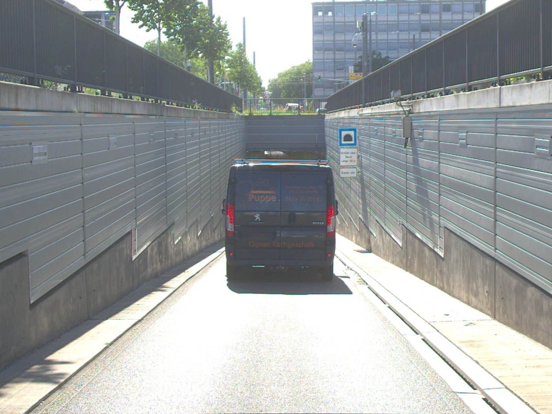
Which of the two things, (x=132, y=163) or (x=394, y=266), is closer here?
(x=132, y=163)

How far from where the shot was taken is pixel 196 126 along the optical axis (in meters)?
29.3

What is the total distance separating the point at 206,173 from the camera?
32615 millimetres

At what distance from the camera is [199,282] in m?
21.9

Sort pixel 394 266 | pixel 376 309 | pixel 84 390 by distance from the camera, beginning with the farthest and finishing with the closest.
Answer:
1. pixel 394 266
2. pixel 376 309
3. pixel 84 390

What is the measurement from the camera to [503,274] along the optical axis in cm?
1394

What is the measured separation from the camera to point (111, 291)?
15.2 meters

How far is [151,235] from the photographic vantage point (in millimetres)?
19811

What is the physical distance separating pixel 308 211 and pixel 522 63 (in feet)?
25.0

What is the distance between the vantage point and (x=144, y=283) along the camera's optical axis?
18745 millimetres

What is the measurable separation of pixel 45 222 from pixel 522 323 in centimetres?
535

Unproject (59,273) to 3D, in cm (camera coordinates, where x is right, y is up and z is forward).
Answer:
(-218, -66, 1192)

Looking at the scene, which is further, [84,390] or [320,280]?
[320,280]

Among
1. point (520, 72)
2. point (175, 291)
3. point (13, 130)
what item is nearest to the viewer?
point (13, 130)

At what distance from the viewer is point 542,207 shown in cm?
1175

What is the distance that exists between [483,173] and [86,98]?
5210 millimetres

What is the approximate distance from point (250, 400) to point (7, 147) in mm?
2942

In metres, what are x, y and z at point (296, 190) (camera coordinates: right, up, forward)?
(0.36, 0.29, 21.00)

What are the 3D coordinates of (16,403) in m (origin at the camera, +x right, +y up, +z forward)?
(-1.87, -1.40, 8.52)

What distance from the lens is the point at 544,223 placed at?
11737 millimetres

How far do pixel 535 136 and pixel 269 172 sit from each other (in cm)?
927

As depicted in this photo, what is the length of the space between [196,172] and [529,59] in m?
16.0

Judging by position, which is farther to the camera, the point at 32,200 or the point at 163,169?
the point at 163,169
